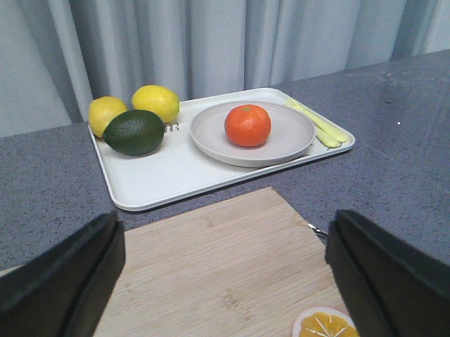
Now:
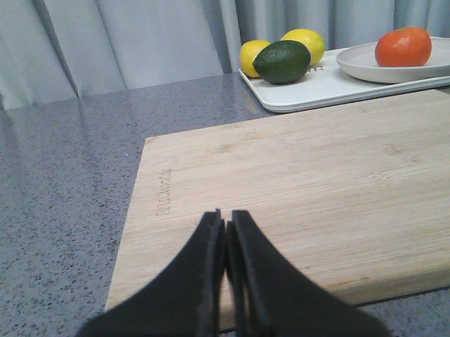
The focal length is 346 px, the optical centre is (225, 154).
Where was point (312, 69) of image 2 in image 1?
[168, 128]
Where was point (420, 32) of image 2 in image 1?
[262, 113]
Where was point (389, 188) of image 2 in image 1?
out of view
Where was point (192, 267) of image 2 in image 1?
on the gripper
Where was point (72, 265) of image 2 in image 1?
out of view
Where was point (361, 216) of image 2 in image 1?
out of view
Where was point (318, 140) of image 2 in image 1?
[164, 282]
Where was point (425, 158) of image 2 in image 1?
[255, 313]
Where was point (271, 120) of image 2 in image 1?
hidden
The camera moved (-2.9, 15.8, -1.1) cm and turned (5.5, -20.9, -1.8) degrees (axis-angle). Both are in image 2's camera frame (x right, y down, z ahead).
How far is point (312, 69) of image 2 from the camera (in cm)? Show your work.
Match in image 1: (168, 128)
Lens distortion: small
Without the rotation = (168, 128) rotated by (-5.5, 20.9, 1.8) degrees = (296, 162)
Shift in y = 162 − 69 = 93 px
Pixels from centre = 162 − 154 = 8 px
Depth = (focal length × move down − pixels from centre × move ahead) / shift = (346 × 15.8 − 8 × (-1.1)) / 93 = (5466.8 − (-8.8)) / 93 = 5475.6 / 93 = 58.9 cm
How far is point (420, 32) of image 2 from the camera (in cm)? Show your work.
Match in image 1: (262, 113)
Lens distortion: small
Without the rotation = (262, 113) rotated by (-5.5, 20.9, 1.8) degrees = (402, 147)
Shift in y = 147 − 32 = 115 px
Pixels from centre = 147 − 154 = -7 px
Depth = (focal length × move down − pixels from centre × move ahead) / shift = (346 × 15.8 − (-7) × (-1.1)) / 115 = (5466.8 − 7.7) / 115 = 5459.1 / 115 = 47.5 cm
